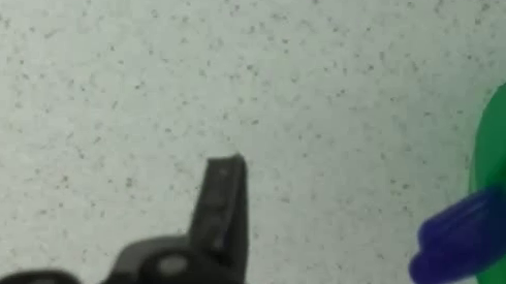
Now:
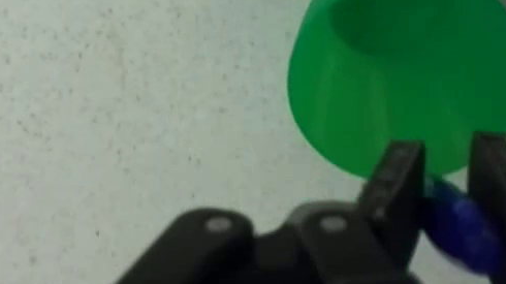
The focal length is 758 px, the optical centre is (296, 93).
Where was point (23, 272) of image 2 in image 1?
out of view
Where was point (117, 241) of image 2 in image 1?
out of view
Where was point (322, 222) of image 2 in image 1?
on the gripper
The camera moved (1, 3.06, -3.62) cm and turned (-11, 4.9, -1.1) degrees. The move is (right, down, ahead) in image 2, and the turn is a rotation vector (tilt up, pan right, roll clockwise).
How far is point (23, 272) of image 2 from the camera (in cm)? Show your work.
In image 1: out of view, so can't triangulate
Estimated depth ≈ 38.2 cm
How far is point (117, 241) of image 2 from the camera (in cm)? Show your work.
In image 1: out of view, so can't triangulate
Estimated depth ≈ 37.3 cm
